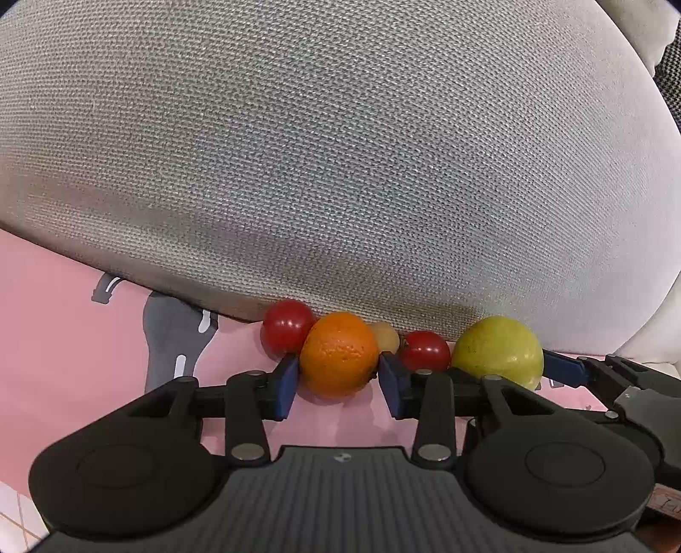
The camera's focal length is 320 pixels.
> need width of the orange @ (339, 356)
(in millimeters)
34 millimeters.
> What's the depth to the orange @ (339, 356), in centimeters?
13.5 centimeters.
